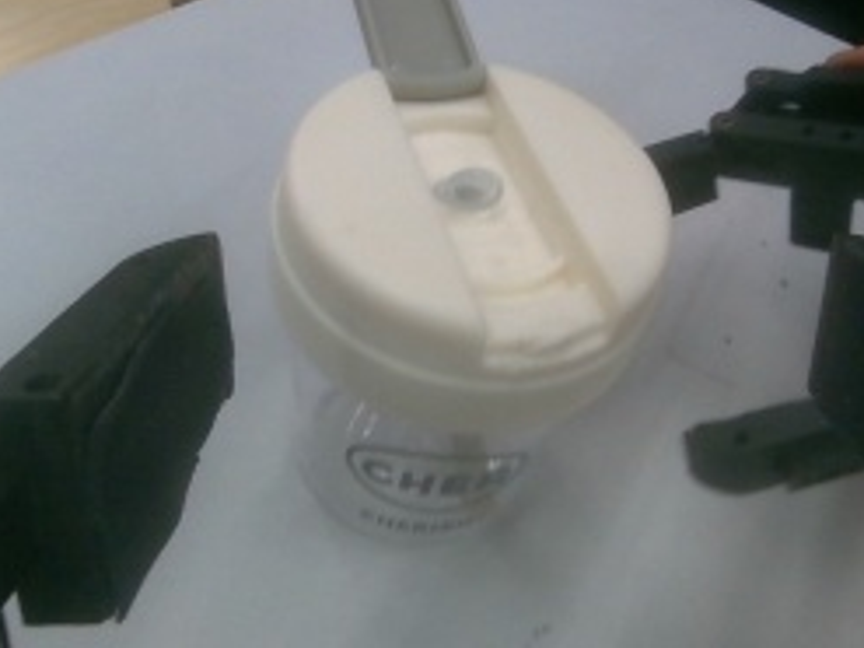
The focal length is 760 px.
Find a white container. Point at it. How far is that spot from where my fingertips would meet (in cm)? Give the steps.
Where the fingertips would meet: pixel (513, 271), depth ≈ 11.2 cm
White container: pixel (473, 211), depth ≈ 14.3 cm
Forward = object depth − fingertip depth = 14.3 − 11.2 = 3.1 cm
Right of the fingertips ≈ -0.4 cm
Down from the fingertips ≈ -0.9 cm
Straight-line distance = √(forward² + right² + down²) = √(3.1² + (-0.4)² + (-0.9)²) = 3.3 cm
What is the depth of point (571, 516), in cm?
22.6
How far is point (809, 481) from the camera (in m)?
0.161
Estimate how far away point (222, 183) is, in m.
0.294
